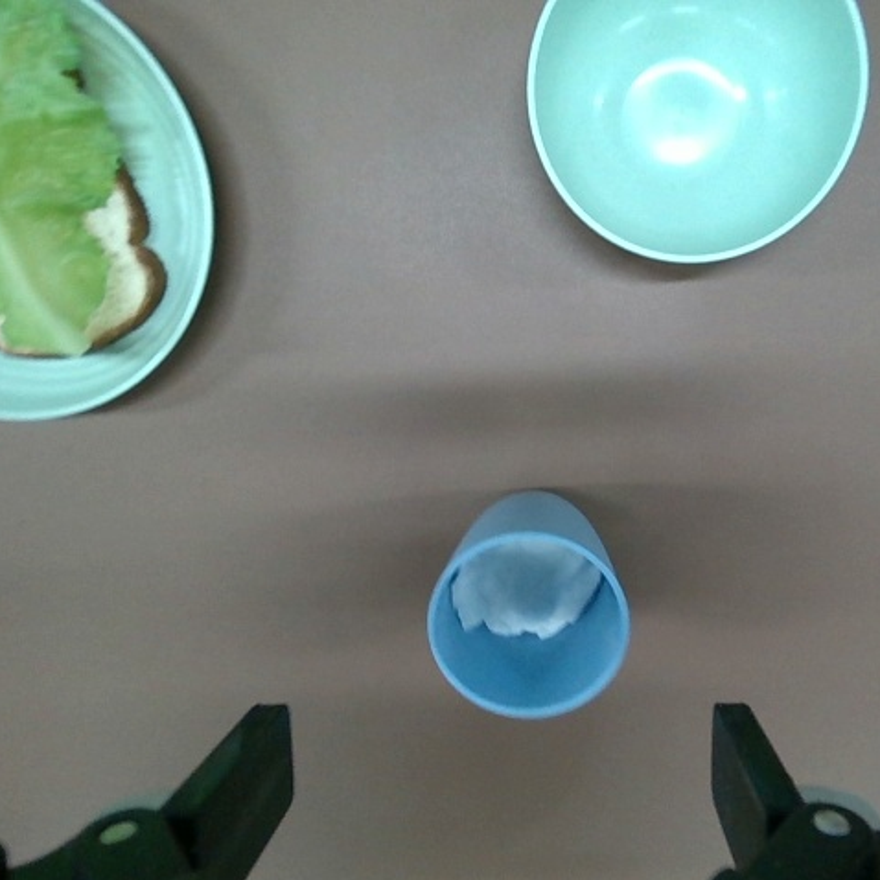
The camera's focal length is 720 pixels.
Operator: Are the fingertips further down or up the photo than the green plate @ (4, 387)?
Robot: down
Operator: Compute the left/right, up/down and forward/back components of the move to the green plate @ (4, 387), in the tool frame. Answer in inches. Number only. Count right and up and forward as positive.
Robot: (-10, 3, 7)
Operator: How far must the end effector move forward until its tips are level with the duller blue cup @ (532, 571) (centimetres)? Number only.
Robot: 18
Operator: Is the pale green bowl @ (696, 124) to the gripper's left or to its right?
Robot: right
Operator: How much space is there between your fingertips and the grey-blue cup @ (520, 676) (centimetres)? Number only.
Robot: 15
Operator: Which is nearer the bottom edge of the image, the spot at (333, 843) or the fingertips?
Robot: the spot at (333, 843)
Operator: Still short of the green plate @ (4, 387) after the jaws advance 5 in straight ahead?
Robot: yes
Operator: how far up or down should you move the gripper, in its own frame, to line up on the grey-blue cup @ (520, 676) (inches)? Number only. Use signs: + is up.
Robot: -2
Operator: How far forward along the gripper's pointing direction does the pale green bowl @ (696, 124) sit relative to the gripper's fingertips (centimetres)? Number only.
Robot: 18
